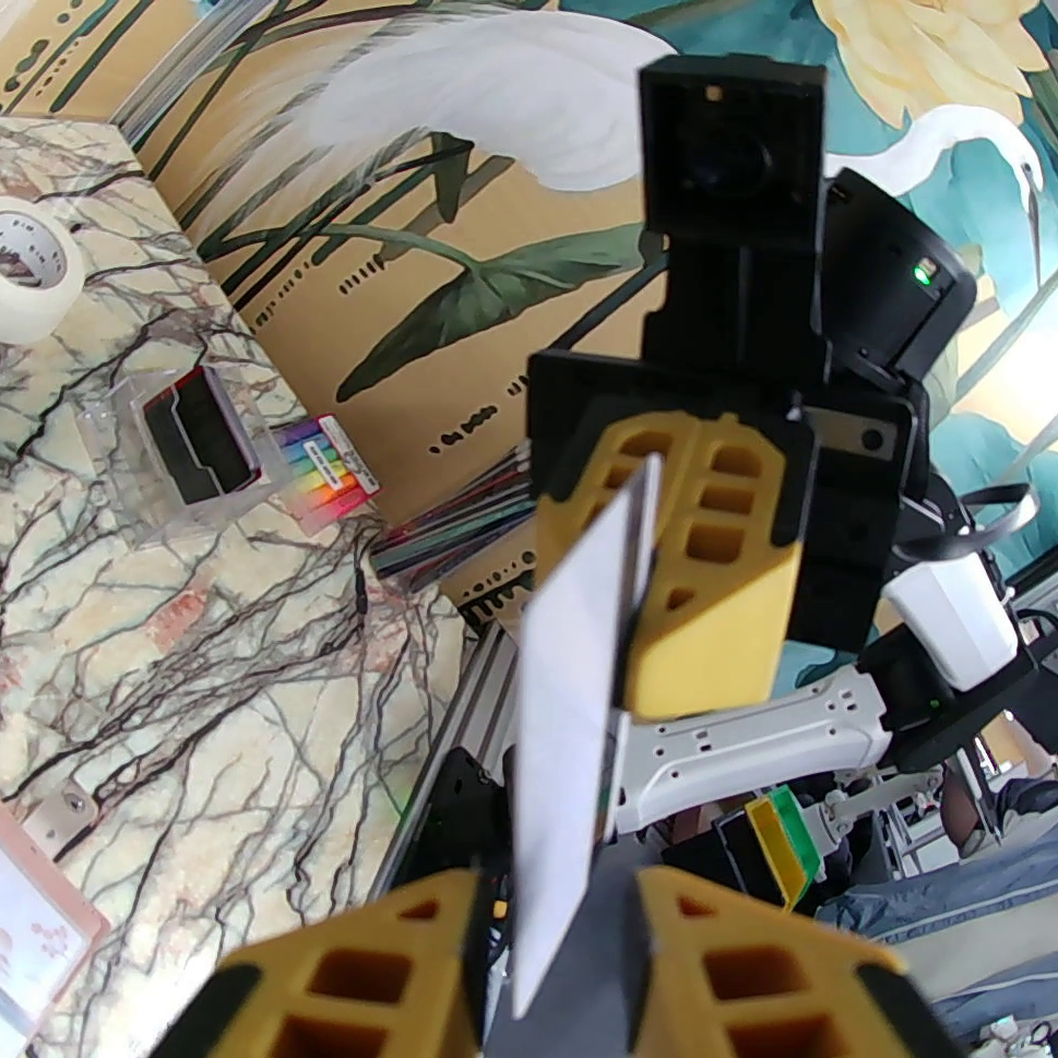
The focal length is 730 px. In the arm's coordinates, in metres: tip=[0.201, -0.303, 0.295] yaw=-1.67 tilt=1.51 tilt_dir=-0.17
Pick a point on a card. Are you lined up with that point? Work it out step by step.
Card: pixel (571, 698)
Where the gripper would land if lowered vertically: (3, 1010)
Gap right in the picture ≈ -0.011 m (as if seen from straight overhead; perspective puts the point's pixel right of the landing spot)
Gap up in the picture ≈ 0.015 m
Picture right, in the arm's axes = (cos(yaw), sin(yaw)) = (cos(-1.67), sin(-1.67)) = (-0.099, -0.995)
Picture up, in the arm's axes = (-sin(yaw), cos(yaw)) = (0.995, -0.099)
Move = gap right × picture right + gap up × picture up = -0.011 × (-0.099, -0.995) + 0.015 × (0.995, -0.099) = (0.016, 0.009) m
Goal = tip + move = (0.201, -0.303) + (0.016, 0.009) = (0.217, -0.294) m
Length of the move = √(0.016² + 0.009²) = 0.018 m
Lined up (within 0.02 m)? 0.018 < 0.02, so yes
